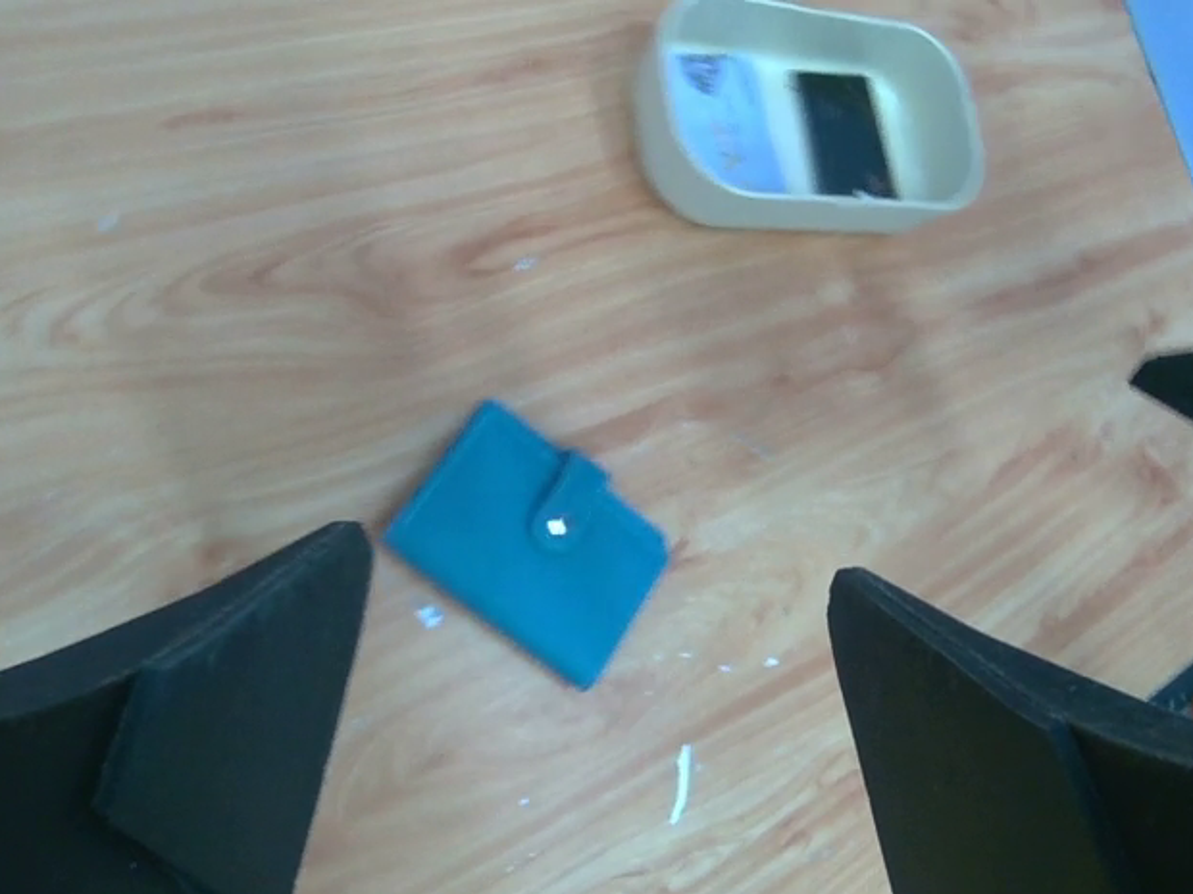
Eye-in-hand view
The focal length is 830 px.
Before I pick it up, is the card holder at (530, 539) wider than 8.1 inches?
no
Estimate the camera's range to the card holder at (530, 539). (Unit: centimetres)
33.7 centimetres
